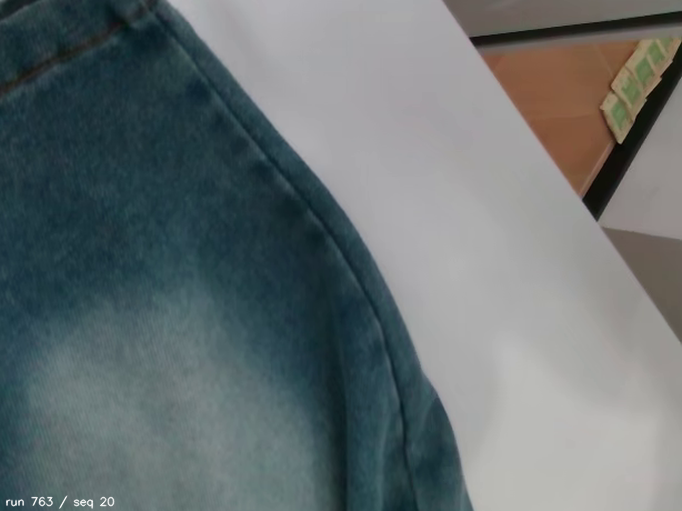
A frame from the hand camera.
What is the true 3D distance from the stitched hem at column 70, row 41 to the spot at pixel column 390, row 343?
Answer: Roughly 16.2cm.
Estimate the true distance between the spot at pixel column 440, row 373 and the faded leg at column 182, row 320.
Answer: Roughly 12.9cm.
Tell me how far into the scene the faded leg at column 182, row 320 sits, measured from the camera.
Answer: Roughly 22.3cm.
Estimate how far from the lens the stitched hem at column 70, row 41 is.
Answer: Roughly 18.7cm.
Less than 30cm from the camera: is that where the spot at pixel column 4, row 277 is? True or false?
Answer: True.
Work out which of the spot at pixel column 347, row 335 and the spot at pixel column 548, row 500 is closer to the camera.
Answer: The spot at pixel column 347, row 335.
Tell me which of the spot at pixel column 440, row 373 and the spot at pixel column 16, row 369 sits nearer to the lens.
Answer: The spot at pixel column 16, row 369.
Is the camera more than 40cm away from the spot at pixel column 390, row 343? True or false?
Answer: False.
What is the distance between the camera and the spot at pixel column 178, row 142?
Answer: Roughly 21.1cm.
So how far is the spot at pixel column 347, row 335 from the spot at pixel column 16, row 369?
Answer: Roughly 11.8cm.
